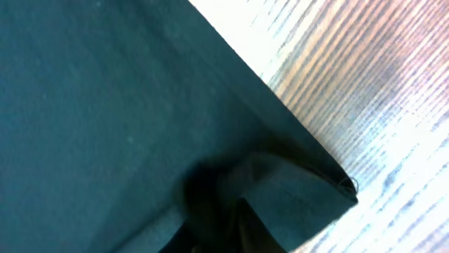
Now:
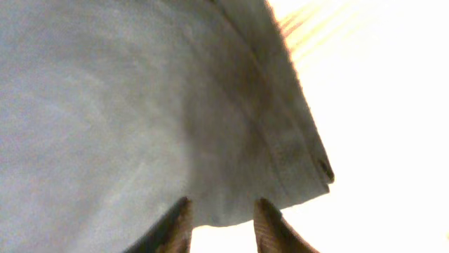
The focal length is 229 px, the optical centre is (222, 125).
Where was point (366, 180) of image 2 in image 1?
[396, 185]
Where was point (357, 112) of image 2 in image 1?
[356, 128]
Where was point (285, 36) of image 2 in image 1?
[276, 90]
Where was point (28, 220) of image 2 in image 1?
out of view
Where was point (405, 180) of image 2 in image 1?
[434, 176]
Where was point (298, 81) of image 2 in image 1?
[298, 117]
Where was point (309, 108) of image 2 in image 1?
[315, 135]
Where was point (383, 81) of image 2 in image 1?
[365, 98]
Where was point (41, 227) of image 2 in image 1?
out of view
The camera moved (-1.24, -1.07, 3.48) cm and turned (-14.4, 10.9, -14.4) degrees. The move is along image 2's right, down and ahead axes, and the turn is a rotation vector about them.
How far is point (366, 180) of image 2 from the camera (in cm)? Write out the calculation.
In image 1: (396, 185)
Lens distortion: small
With the camera's turn undone = (396, 185) rotated by (14.4, -10.9, 14.4) degrees = (319, 153)
Parallax in x = 319 - 366 = -47 px
Pixels from centre = 319 - 222 = 97 px
Depth = (focal length · move right - pixels from centre · move ahead) / parallax = (229 · (-1.24) - 97 · 3.48) / (-47) = (-283.96 - 337.56) / (-47) = -621.52 / (-47) = 13.2 cm
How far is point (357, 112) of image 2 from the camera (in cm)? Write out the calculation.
In image 1: (356, 128)
Lens distortion: small
With the camera's turn undone = (356, 128) rotated by (14.4, -10.9, 14.4) degrees = (307, 98)
Parallax in x = 307 - 357 = -50 px
Pixels from centre = 307 - 222 = 85 px
Depth = (focal length · move right - pixels from centre · move ahead) / parallax = (229 · (-1.24) - 85 · 3.48) / (-50) = (-283.96 - 295.8) / (-50) = -579.76 / (-50) = 11.6 cm
